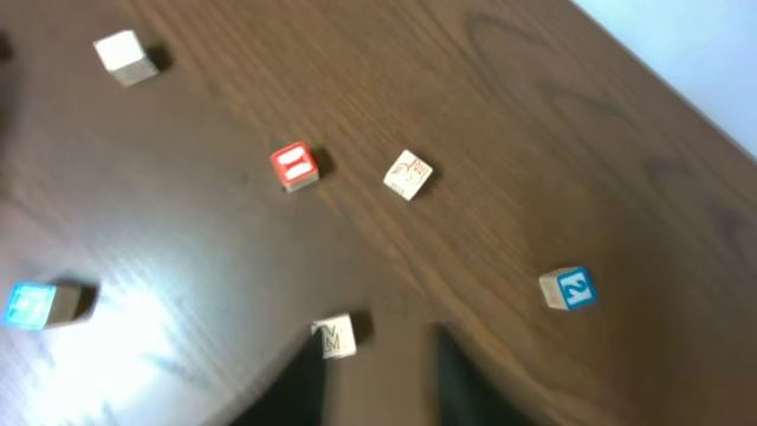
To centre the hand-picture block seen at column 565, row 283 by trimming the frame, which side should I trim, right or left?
left
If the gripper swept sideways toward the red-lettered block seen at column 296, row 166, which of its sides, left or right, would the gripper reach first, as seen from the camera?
right
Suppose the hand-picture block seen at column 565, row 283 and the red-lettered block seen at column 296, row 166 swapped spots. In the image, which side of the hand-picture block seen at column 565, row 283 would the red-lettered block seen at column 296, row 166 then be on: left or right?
right
